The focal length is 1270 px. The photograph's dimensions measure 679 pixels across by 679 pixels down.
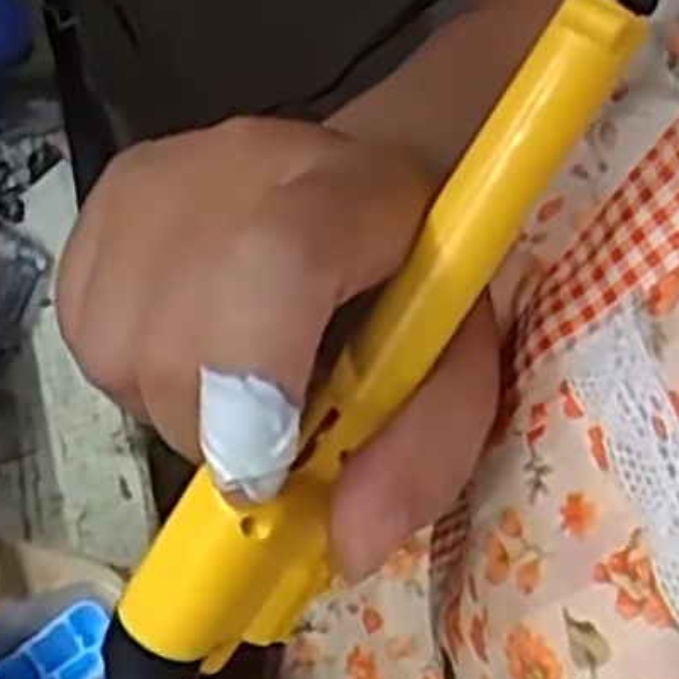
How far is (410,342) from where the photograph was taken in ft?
0.798

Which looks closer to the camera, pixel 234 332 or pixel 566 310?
pixel 234 332

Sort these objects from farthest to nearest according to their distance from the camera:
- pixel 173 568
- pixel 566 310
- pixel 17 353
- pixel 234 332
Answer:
pixel 17 353, pixel 566 310, pixel 173 568, pixel 234 332

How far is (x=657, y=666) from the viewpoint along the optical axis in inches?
9.18

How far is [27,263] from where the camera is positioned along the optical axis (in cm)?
44.8

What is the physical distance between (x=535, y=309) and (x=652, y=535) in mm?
60

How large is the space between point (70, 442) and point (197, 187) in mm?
197

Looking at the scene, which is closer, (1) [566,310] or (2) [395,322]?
(2) [395,322]

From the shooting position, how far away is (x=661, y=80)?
0.250 m

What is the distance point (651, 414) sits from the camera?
0.792 feet

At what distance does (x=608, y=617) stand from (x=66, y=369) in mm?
240

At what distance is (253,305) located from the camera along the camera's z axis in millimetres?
204

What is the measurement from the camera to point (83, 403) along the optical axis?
423 millimetres

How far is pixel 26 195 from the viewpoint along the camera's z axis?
0.474 m

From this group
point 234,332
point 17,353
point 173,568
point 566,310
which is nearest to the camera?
point 234,332

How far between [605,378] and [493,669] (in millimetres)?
66

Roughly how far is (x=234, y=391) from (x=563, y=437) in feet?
0.261

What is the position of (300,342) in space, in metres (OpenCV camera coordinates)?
(-0.006, 0.001, 0.207)

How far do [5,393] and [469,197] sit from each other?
0.234 meters

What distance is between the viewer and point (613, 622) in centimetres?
24.0

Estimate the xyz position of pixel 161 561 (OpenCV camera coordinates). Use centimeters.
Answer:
(-3.3, 4.1, 23.2)

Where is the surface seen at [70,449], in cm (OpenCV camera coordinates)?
(-8.9, 3.6, 41.4)

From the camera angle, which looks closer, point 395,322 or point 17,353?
point 395,322
